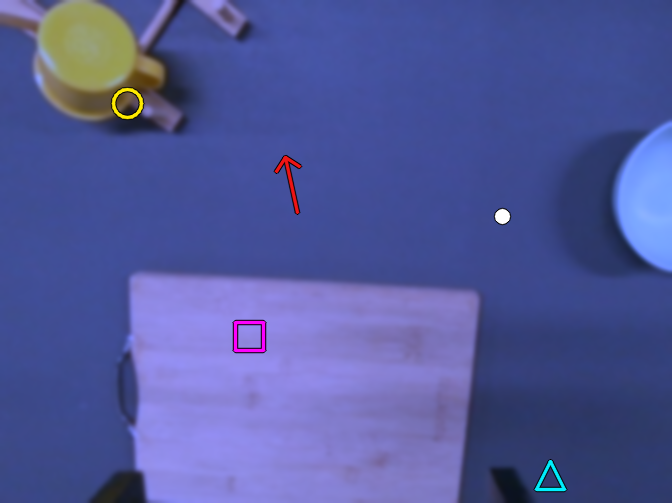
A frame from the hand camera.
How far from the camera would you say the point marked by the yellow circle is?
about 50.1 centimeters
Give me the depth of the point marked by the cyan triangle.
about 58.3 centimeters
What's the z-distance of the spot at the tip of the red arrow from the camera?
about 54.5 centimeters
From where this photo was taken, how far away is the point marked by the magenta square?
about 56.0 centimeters
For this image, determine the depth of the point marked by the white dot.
about 54.6 centimeters
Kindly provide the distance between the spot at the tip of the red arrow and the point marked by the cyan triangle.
about 41.7 centimeters
